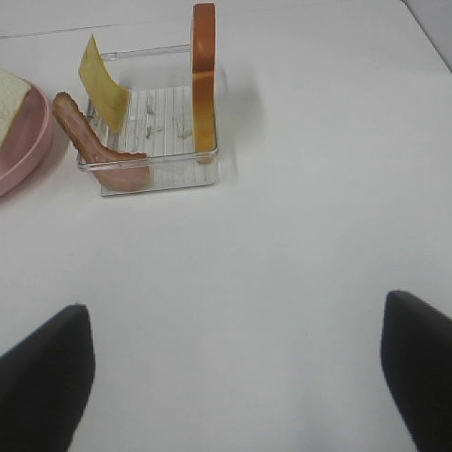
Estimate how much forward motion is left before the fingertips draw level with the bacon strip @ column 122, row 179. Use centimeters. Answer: About 34.1 cm along the axis.
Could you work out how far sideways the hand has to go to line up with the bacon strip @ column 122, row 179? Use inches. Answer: Estimate: 3.9 in to the left.
